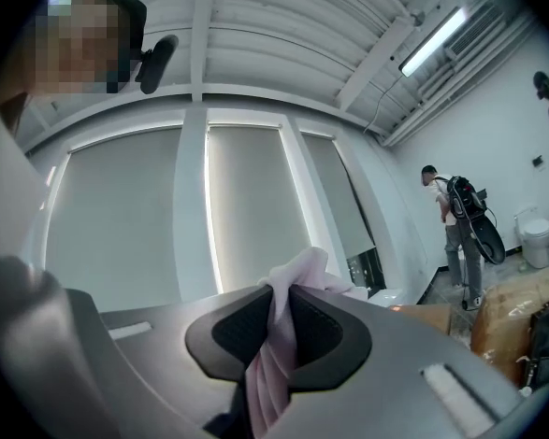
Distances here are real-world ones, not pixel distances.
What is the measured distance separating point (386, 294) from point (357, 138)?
201.1 cm

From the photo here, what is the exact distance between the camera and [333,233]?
977mm

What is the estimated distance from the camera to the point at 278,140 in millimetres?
1385

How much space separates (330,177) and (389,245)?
0.993 m

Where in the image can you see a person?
(451, 220)

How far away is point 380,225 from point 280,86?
1.853 m

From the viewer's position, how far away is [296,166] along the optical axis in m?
1.241

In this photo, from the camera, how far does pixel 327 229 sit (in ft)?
3.215

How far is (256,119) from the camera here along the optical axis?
4.220 ft

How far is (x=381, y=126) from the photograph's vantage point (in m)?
1.765

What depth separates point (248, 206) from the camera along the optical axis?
1.071 m

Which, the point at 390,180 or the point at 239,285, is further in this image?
the point at 390,180

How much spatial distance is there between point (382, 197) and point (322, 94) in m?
1.457

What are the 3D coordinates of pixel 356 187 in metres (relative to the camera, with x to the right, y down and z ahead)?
(0.990, -0.390, 1.511)

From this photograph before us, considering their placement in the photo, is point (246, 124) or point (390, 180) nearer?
point (246, 124)

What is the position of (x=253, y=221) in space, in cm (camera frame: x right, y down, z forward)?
(-15.4, 1.7, 104.8)

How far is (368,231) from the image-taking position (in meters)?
1.432
